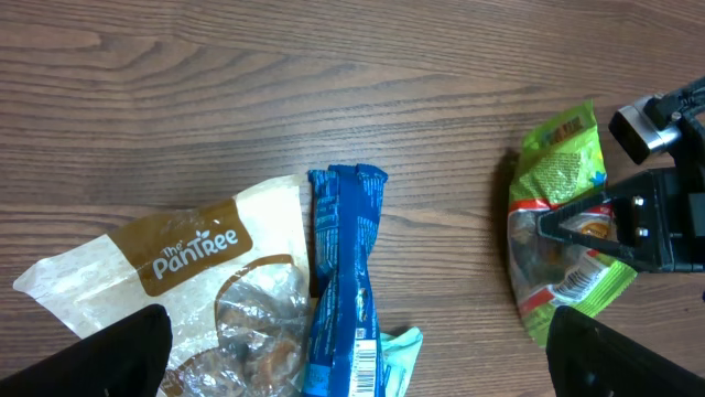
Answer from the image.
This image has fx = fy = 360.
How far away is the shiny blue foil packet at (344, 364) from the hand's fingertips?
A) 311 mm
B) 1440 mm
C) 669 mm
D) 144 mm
D
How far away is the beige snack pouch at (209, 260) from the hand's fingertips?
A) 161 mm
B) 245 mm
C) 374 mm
A
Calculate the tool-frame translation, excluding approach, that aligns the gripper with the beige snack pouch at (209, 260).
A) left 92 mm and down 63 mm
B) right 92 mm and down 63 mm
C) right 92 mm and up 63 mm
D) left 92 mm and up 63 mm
A
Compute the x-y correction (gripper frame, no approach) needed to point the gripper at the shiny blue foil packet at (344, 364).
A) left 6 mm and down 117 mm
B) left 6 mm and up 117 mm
A
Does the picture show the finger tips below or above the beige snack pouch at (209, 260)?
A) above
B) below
B
